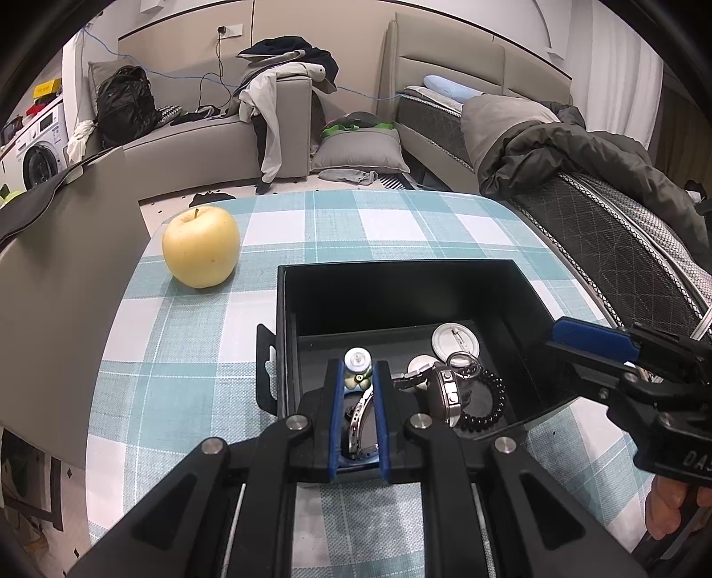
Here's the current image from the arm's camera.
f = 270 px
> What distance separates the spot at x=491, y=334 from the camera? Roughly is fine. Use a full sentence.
The spot at x=491, y=334 lies at roughly 8 inches from the camera.
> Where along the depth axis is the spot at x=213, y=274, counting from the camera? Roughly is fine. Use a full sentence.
The camera is separated from the spot at x=213, y=274 by 8 inches.
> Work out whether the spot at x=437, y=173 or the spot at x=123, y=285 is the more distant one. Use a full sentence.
Comparing the spot at x=123, y=285 and the spot at x=437, y=173, the more distant object is the spot at x=437, y=173.
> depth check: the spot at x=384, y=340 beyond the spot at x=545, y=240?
no
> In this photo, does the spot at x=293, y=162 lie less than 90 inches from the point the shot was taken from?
yes
